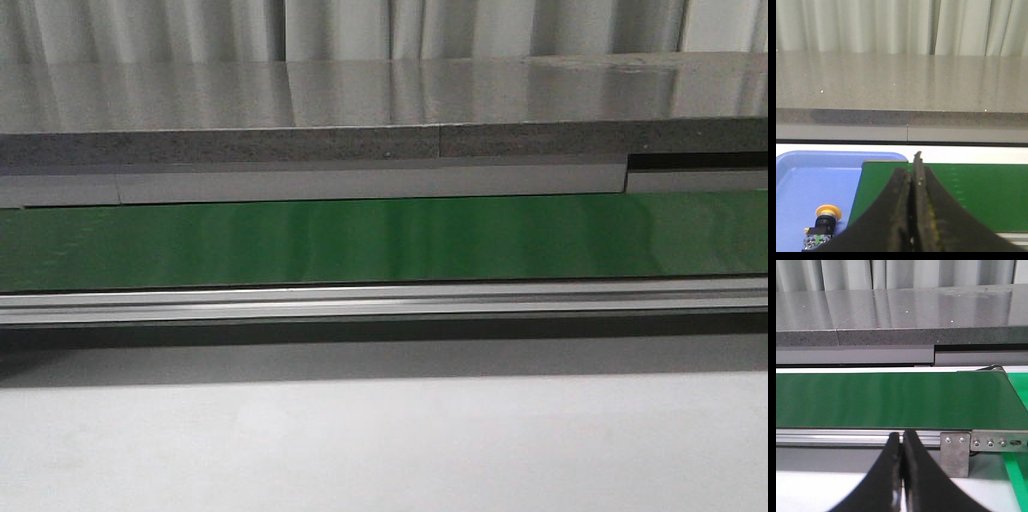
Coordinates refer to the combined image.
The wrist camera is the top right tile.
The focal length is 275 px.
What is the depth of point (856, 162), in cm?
55.9
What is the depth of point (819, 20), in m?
1.040
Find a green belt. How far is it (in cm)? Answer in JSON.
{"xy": [1000, 189], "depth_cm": 41.7}
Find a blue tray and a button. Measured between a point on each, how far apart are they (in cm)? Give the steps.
Blue tray: pixel (782, 184), depth ~ 51.8 cm
Button: pixel (822, 224), depth ~ 39.5 cm
Offset across the image ~ 11.8 cm
Depth offset = 51.8 - 39.5 = 12.3 cm
Straight-line distance = sqrt(offset across the image**2 + depth offset**2) = sqrt(11.8**2 + 12.3**2) = 17.0 cm
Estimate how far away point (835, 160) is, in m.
0.556
